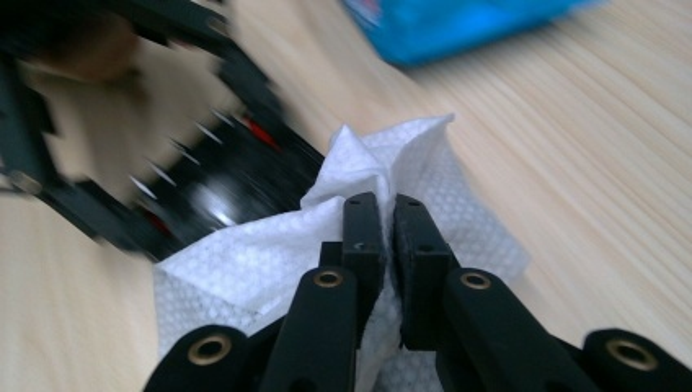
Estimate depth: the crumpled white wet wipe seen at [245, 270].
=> approximately 97 millimeters
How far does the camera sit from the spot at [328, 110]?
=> approximately 188 millimeters
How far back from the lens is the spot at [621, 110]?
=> approximately 174 millimeters
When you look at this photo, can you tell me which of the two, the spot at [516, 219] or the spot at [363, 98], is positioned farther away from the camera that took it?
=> the spot at [363, 98]
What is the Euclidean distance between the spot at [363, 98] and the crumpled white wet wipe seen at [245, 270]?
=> approximately 124 millimeters
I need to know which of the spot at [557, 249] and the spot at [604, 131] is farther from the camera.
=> the spot at [604, 131]
